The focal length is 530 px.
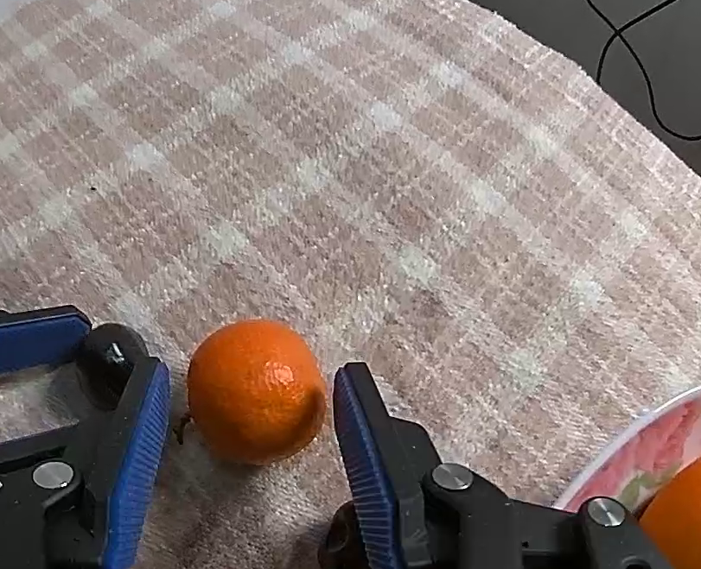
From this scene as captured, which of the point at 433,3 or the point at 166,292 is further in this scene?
the point at 433,3

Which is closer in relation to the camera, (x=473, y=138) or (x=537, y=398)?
(x=537, y=398)

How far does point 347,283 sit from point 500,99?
10.4 cm

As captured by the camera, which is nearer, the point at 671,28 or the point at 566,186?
the point at 566,186

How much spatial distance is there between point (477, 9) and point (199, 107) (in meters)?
0.144

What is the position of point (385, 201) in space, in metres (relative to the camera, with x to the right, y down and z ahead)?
(0.012, -0.028, 0.179)

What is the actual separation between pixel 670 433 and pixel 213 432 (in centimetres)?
12.0

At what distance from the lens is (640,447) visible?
0.119 m

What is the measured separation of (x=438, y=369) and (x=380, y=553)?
0.083m

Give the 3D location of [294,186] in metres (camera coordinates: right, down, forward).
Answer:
(-0.019, -0.034, 0.180)

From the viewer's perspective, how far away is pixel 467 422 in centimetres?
15.0

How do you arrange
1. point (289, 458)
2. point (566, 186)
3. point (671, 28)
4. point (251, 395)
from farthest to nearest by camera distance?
point (671, 28) > point (566, 186) > point (289, 458) > point (251, 395)

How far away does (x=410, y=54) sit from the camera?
21.2 centimetres

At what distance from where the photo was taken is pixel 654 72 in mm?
409

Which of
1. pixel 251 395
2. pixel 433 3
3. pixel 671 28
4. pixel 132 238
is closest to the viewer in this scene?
pixel 251 395

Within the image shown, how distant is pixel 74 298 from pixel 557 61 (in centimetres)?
22.4

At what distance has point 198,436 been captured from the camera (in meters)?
0.143

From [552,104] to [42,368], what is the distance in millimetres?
217

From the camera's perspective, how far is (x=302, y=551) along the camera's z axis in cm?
13.2

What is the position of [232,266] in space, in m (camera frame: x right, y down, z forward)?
(-0.037, -0.006, 0.165)

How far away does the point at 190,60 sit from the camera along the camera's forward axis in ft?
0.661

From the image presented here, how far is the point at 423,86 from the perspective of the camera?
8.04 inches

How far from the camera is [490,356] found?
160 mm
